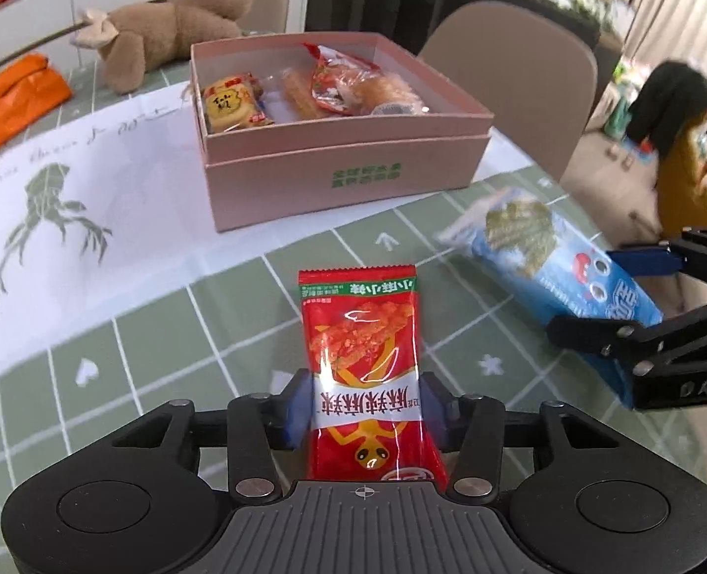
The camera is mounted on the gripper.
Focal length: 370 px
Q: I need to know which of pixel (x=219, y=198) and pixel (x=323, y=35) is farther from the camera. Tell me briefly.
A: That's pixel (x=323, y=35).
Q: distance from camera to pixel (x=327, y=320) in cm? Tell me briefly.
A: Maybe 16 cm.
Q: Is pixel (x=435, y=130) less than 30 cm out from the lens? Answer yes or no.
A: Yes
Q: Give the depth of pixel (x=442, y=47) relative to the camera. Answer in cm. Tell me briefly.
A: It's 68 cm away.
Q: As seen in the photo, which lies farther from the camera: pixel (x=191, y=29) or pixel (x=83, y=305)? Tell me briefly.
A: Pixel (x=191, y=29) lies farther out.
